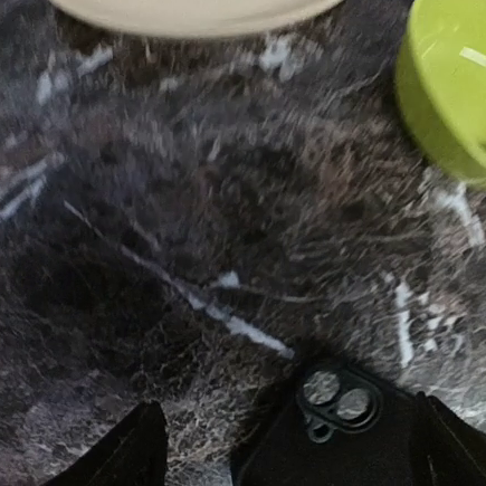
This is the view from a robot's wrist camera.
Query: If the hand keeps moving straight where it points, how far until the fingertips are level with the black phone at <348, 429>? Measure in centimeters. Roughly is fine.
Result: 4 cm.
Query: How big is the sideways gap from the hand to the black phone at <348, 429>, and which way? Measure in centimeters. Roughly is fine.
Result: 3 cm right.
